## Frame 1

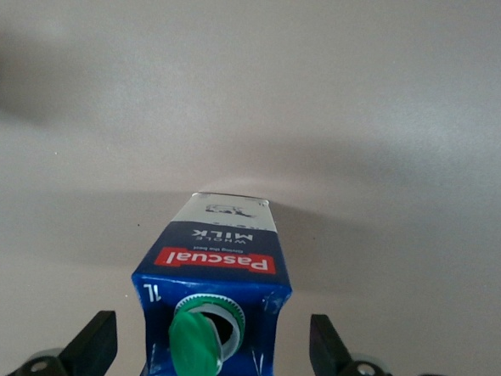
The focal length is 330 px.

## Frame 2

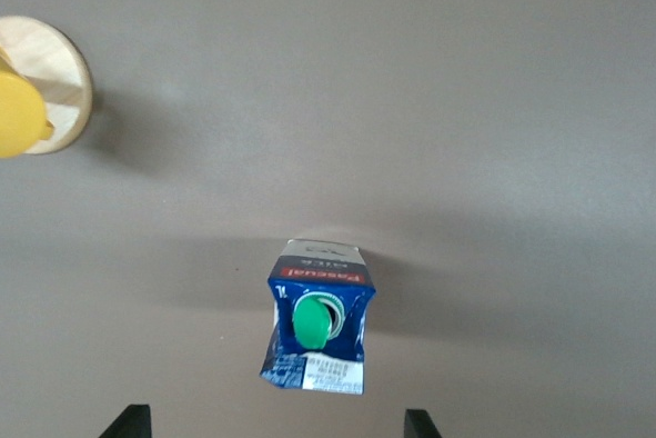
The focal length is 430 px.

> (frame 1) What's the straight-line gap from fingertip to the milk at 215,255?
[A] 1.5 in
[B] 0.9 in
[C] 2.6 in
A
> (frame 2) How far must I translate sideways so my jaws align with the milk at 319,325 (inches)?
0.7 in to the right
